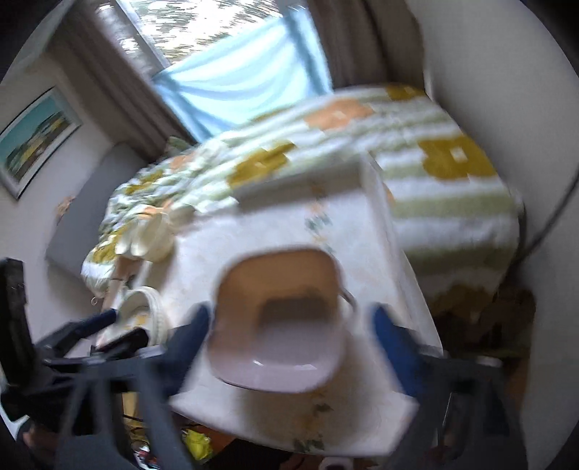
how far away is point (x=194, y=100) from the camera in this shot 49.0 inches
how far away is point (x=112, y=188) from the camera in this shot 44.6 inches
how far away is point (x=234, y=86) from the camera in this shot 46.7 inches
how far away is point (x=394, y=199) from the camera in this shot 19.7 inches
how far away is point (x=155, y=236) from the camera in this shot 17.7 inches
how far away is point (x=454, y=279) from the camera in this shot 17.5 inches
